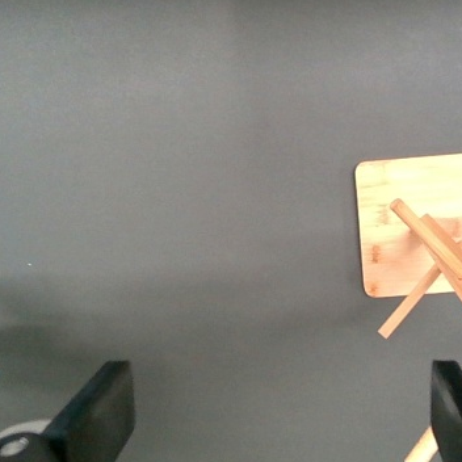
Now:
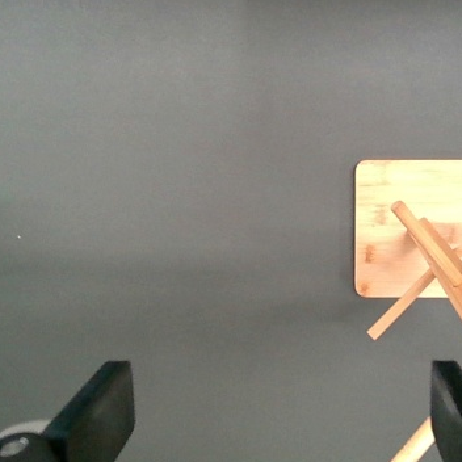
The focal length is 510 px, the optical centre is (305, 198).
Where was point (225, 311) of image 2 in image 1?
[237, 322]
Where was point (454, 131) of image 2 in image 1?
[450, 126]
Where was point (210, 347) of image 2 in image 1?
[225, 358]
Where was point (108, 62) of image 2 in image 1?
[104, 86]
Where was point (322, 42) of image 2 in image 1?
[312, 49]
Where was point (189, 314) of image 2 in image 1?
[202, 327]
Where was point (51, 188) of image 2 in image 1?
[58, 214]
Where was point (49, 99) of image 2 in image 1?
[49, 126]
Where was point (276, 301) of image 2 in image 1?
[287, 308]
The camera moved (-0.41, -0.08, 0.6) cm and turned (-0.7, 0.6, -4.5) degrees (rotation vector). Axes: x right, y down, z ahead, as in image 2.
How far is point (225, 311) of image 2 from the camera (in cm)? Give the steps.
Match in image 1: (237, 322)
Lens distortion: small
With the camera's turn undone = (237, 322) rotated by (0.7, -0.6, 4.5) degrees = (222, 310)
Shift in x = 222 - 225 = -3 px, too small to triangulate
Depth by eye ≈ 61.7 cm
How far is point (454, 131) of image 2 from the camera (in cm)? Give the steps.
Match in image 1: (450, 126)
Lens distortion: small
With the camera's turn undone = (450, 126) rotated by (0.7, -0.6, 4.5) degrees = (450, 131)
Shift in x = 450 - 454 = -4 px, too small to triangulate
Depth by eye ≈ 57.2 cm
